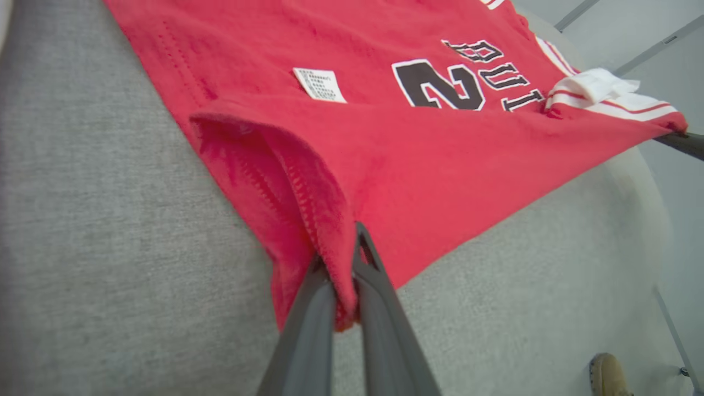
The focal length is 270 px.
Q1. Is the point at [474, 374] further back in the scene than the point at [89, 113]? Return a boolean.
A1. True

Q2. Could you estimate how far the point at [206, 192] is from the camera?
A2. Approximately 4.5 inches.

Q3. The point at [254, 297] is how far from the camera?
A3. Approximately 4.3 inches.

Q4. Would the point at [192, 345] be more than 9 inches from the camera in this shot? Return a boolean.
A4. False

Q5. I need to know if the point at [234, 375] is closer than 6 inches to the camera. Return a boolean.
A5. True

